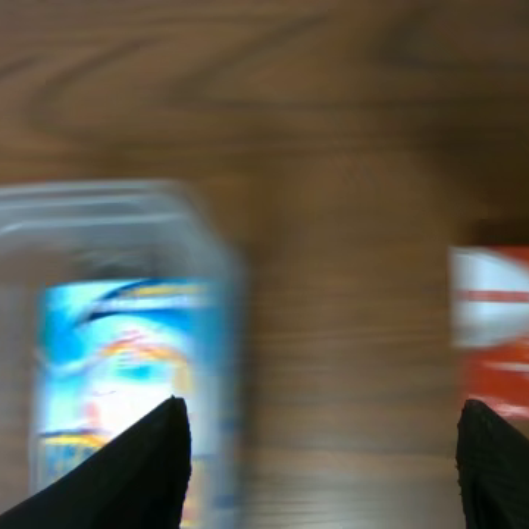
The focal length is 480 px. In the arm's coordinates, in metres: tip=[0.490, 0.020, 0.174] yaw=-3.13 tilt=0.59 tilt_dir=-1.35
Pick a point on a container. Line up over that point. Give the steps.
Container: at (6, 243)
Where the gripper would land: (368, 369)
Error right in the image ≈ -0.175 m
Error up in the image ≈ 0.063 m
Image right, in the arm's axes = (cos(yaw), sin(yaw)) = (cos(-3.13), sin(-3.13)) = (-1.000, -0.012)
Image up, in the arm's axes = (-sin(yaw), cos(yaw)) = (0.012, -1.000)
Move = error right × image right + error up × image up = -0.175 × (-1.000, -0.012) + 0.063 × (0.012, -1.000) = (0.176, -0.061) m
Goal = tip + move = (0.490, 0.020) + (0.176, -0.061) = (0.666, -0.041) m
Length of the move = √(0.176² + (-0.061)²) = 0.186 m
Lined up to begin with (within 0.02 m)? 0.186 ≥ 0.02, so no
